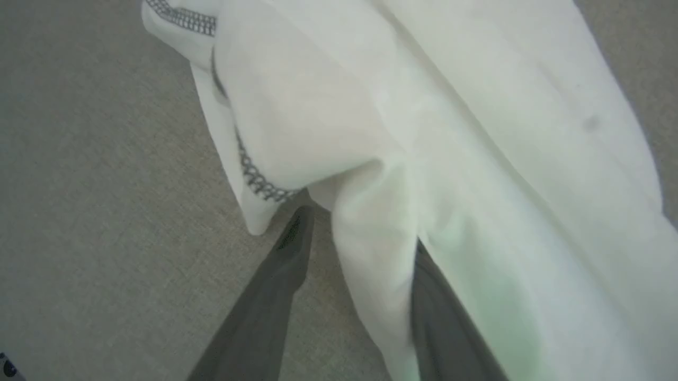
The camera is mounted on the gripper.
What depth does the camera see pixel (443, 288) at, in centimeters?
Roughly 7.4 cm.

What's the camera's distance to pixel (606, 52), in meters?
Pixel (606, 52) sits about 0.137 m away.

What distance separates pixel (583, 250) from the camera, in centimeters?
12.0 cm, roughly.

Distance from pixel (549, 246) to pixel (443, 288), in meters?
Approximately 0.083 m.

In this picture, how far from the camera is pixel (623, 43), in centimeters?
The camera is 13.9 cm from pixel (623, 43).

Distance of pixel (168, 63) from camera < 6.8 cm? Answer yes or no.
No

